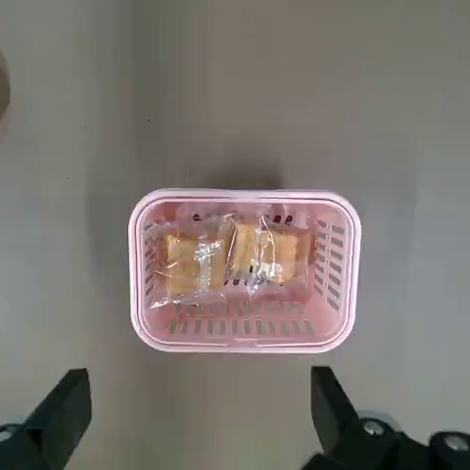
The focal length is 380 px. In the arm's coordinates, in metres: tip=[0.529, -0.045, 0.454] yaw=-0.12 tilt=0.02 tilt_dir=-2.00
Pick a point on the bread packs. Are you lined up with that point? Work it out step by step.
Bread packs: pixel (223, 258)
Where the gripper would land: (220, 243)
Gap right in the picture ≈ 0.004 m
Gap up in the picture ≈ -0.021 m
Picture right, in the arm's axes = (cos(yaw), sin(yaw)) = (cos(-0.12), sin(-0.12)) = (0.993, -0.120)
Picture up, in the arm's axes = (-sin(yaw), cos(yaw)) = (0.120, 0.993)
Move = gap right * picture right + gap up * picture up = 0.004 * (0.993, -0.120) + (-0.021) * (0.120, 0.993) = (0.001, -0.021) m
Target = tip + move = (0.529, -0.045) + (0.001, -0.021) = (0.530, -0.066) m
Distance to move = sqrt(0.001^2 + (-0.021)^2) = 0.021 m
Lined up (within 0.02 m)? 0.021 >= 0.02, so no
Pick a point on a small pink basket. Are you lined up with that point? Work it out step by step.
Small pink basket: pixel (248, 328)
Where the gripper would land: (220, 243)
Gap right in the picture ≈ 0.037 m
Gap up in the picture ≈ -0.119 m
Picture right, in the arm's axes = (cos(yaw), sin(yaw)) = (cos(-0.12), sin(-0.12)) = (0.993, -0.120)
Picture up, in the arm's axes = (-sin(yaw), cos(yaw)) = (0.120, 0.993)
Move = gap right * picture right + gap up * picture up = 0.037 * (0.993, -0.120) + (-0.119) * (0.120, 0.993) = (0.022, -0.123) m
Target = tip + move = (0.529, -0.045) + (0.022, -0.123) = (0.551, -0.168) m
Distance to move = sqrt(0.022^2 + (-0.123)^2) = 0.125 m
Lined up (within 0.02 m)? 0.125 >= 0.02, so no
